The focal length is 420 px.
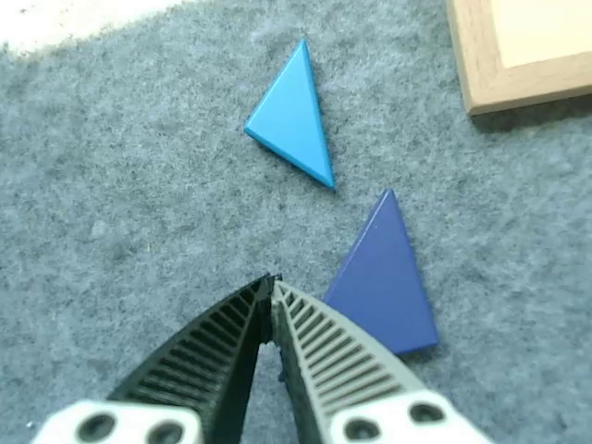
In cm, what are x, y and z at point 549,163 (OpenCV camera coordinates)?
(7.4, -1.6, 12.1)

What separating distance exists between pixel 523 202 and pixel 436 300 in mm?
38

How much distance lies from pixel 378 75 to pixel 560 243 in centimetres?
7.3

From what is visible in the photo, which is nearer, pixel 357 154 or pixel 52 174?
pixel 357 154

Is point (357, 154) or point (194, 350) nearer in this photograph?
point (194, 350)

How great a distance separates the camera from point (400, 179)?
13.0 cm

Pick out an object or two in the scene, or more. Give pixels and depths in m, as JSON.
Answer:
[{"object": "light blue triangle", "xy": [291, 115], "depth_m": 0.128}, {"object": "dark blue triangle", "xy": [380, 277], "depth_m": 0.120}]

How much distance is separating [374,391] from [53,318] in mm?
124

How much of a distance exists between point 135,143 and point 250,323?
0.08 metres

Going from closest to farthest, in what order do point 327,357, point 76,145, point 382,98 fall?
point 327,357, point 382,98, point 76,145

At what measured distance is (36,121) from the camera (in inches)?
6.19

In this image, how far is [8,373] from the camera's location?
0.15 metres

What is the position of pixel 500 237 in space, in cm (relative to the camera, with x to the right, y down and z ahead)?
(6.0, 0.5, 12.3)

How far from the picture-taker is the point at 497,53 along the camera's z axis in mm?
120

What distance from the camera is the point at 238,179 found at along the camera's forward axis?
140 mm

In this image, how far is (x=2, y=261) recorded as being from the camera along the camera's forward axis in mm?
156

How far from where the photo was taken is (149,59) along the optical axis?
0.15 meters

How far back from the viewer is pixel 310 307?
106 mm
